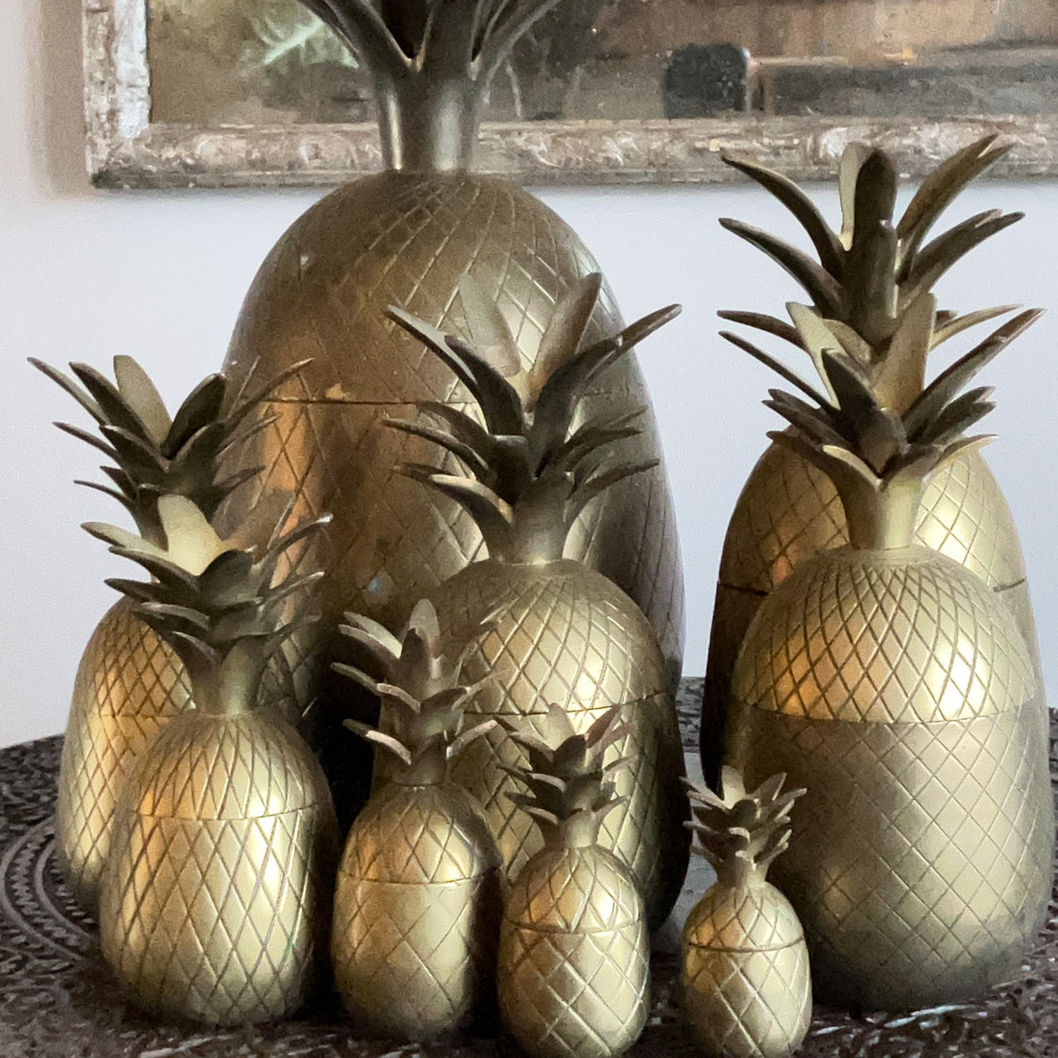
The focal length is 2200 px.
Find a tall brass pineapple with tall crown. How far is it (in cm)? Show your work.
Pixel: (897, 708)
Edge pixels: (834, 332), (924, 1004)
Size in the image = sqrt((924 - 834)**2 + (1004 - 332)**2) = 678 px
Real size ~ 25.0 cm
Depth = focal length * real size / size in the image = 2200 * 25.0 / 678 = 81.1 cm
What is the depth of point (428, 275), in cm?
91.3
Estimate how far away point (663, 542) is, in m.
0.982
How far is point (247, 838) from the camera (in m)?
0.797
